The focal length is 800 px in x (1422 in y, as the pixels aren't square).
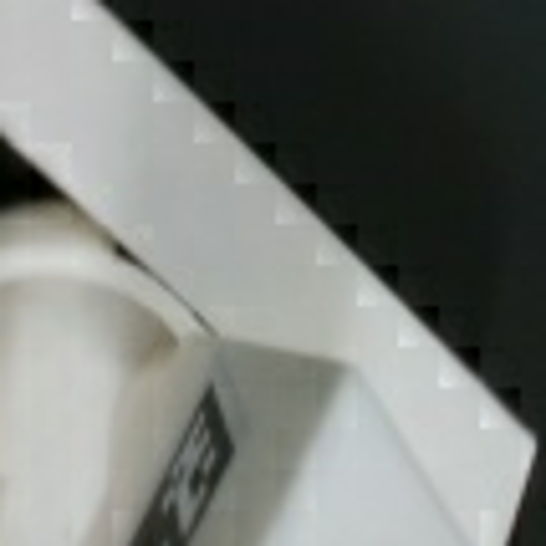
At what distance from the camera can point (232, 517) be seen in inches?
3.86

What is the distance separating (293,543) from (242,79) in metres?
0.101

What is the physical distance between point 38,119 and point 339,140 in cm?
7.1

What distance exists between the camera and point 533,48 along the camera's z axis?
0.191 m

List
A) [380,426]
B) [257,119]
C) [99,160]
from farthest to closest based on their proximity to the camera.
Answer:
[257,119] → [99,160] → [380,426]

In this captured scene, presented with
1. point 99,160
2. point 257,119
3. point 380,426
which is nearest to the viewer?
point 380,426

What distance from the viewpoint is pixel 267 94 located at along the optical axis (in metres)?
0.181

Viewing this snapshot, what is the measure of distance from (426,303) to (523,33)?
0.042 meters

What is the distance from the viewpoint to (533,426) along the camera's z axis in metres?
0.202

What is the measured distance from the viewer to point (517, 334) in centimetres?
19.8

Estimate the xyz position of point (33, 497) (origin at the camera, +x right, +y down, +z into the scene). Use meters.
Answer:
(-0.052, 0.027, 0.174)

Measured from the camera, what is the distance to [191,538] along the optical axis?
0.106 metres

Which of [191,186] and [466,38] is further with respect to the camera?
[466,38]

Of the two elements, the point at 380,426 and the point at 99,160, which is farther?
the point at 99,160

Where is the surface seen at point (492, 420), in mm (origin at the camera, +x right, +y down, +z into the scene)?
(45, 17, 168)

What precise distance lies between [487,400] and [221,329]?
5.6cm

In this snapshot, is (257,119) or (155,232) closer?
(155,232)

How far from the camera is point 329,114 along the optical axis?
18.4 centimetres

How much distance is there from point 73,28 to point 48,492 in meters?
0.061

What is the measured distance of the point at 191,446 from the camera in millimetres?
120

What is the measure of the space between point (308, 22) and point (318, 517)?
10.4 cm

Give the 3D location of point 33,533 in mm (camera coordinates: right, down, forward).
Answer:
(-52, 32, 175)

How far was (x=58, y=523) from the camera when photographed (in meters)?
0.175
